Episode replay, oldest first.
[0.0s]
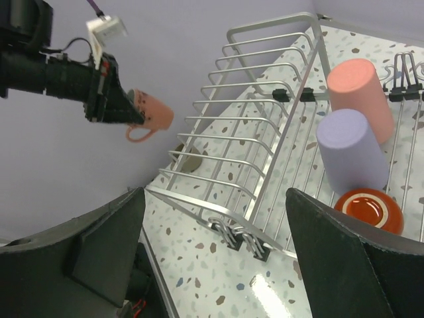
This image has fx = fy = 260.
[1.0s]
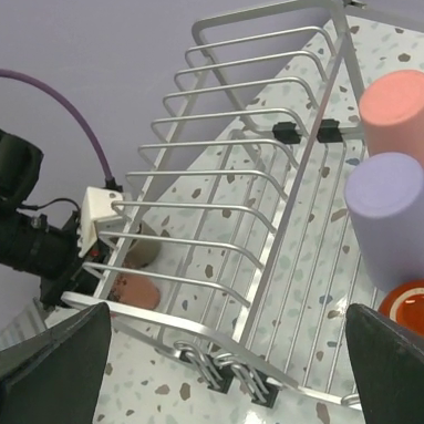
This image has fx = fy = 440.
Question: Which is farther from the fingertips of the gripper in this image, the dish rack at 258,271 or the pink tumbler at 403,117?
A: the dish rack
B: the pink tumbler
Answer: B

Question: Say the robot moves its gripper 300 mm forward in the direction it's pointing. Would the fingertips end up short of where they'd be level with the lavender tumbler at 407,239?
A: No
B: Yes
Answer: A

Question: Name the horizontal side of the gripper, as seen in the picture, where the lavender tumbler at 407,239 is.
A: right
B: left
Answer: A

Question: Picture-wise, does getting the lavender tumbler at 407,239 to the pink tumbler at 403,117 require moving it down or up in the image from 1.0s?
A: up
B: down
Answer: A

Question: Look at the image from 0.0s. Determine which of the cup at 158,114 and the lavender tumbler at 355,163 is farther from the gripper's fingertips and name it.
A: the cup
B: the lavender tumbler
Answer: A

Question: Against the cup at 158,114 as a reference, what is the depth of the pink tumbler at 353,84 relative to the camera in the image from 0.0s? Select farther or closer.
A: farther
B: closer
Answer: B

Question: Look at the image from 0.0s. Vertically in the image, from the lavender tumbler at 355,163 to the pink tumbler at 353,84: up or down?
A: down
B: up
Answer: B

